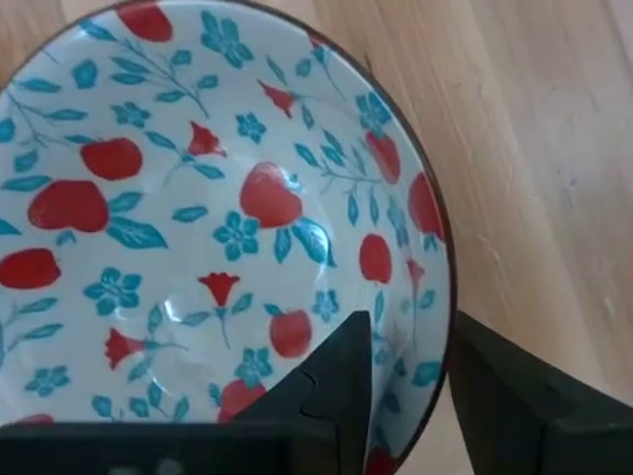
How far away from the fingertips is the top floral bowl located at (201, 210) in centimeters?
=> approx. 7.5 cm
